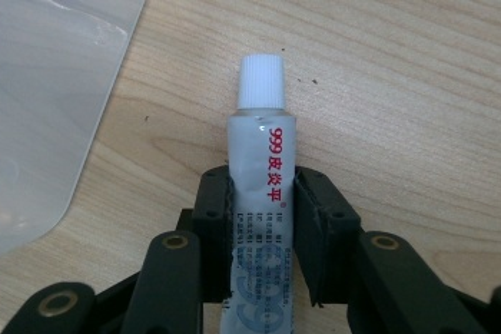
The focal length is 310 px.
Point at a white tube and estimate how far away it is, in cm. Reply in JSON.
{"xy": [258, 308], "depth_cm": 8.7}
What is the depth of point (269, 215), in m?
0.09
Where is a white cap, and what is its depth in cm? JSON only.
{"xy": [262, 89], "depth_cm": 8.3}
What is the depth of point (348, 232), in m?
0.07
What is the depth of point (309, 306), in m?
0.12
